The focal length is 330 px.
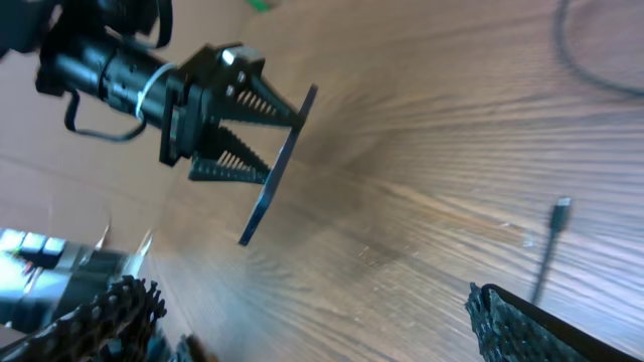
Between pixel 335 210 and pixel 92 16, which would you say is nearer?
pixel 92 16

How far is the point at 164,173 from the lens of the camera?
910 mm

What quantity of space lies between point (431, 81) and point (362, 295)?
271 mm

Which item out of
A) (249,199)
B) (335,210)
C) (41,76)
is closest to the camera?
(41,76)

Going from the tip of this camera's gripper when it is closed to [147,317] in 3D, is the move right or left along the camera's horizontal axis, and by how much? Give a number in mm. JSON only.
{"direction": "left", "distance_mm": 47}

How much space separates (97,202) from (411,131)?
79.1 centimetres

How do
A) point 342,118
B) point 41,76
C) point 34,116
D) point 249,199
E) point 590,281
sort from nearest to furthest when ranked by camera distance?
point 590,281 < point 41,76 < point 342,118 < point 249,199 < point 34,116

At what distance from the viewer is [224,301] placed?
1.821 feet

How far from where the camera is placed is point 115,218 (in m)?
0.843

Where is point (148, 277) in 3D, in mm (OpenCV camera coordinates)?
(-435, 250, 828)

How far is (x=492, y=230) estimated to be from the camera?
0.298 m

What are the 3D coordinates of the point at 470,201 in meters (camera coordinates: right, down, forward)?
(0.149, 0.022, 0.322)

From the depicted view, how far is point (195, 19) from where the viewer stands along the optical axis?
88.8 cm

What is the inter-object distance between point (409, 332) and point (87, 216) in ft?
2.679

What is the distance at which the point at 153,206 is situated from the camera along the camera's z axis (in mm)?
904

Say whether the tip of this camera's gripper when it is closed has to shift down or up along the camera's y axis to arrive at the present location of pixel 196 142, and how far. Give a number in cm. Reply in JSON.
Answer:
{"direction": "up", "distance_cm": 6.6}

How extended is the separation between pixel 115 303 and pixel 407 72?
17.11 inches

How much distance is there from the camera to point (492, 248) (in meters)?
0.293

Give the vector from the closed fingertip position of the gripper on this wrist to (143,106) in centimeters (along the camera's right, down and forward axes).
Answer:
(-14.1, -9.3, 16.6)

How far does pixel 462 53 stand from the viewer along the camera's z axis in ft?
1.267

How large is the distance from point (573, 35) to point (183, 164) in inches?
34.49

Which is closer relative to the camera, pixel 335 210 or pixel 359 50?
pixel 335 210

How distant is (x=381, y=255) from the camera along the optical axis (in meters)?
0.372

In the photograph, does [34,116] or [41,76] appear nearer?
[41,76]

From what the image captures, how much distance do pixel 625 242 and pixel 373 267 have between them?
8.60 inches

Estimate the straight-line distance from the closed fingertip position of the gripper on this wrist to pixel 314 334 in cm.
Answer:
34.4

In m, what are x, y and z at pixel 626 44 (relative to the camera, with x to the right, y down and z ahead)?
(0.259, -0.113, 0.274)
